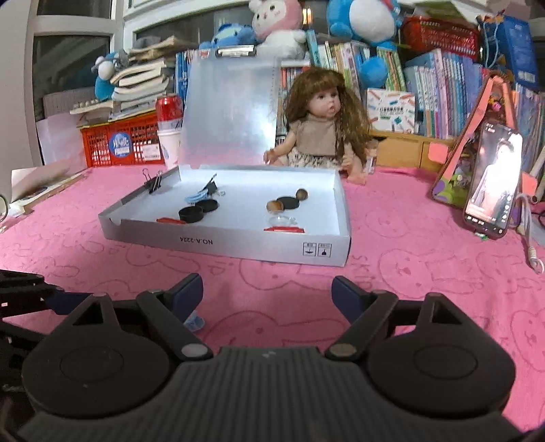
Q: the depth at the spot at pixel (x=429, y=287)?
A: around 0.201 m
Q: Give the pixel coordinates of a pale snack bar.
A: pale snack bar not visible
Q: From the camera's point of view, how much farther is the spot at pixel (x=188, y=147) than the spot at pixel (x=261, y=268)?
A: around 0.311 m
